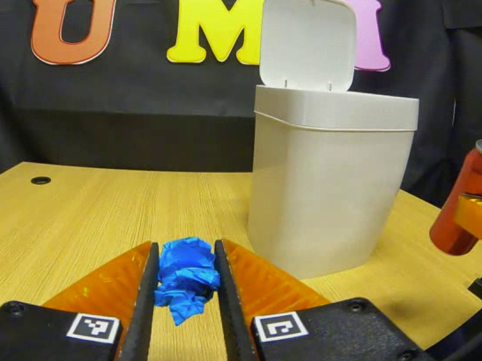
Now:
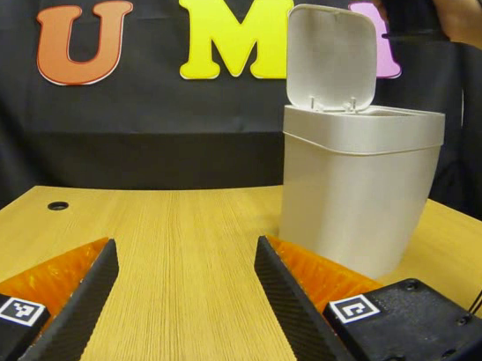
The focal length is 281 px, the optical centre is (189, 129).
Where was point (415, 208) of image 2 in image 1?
[387, 195]
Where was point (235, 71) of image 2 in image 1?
[221, 56]
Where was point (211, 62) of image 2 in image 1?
[197, 47]
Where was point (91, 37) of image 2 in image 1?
[83, 19]
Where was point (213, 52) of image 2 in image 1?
[201, 37]
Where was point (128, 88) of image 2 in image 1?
[116, 69]
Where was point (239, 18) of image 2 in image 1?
[227, 5]
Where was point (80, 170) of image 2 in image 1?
[66, 147]
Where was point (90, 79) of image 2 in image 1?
[80, 59]
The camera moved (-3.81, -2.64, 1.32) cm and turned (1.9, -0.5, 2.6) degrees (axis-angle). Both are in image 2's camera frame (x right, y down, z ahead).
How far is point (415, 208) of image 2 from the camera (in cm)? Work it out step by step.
In image 1: (387, 195)
Lens distortion: too large to triangulate
Estimated depth: about 25.8 cm
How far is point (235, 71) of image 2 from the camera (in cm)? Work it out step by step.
In image 1: (221, 56)
Lens distortion: too large to triangulate
Estimated depth: about 72.8 cm
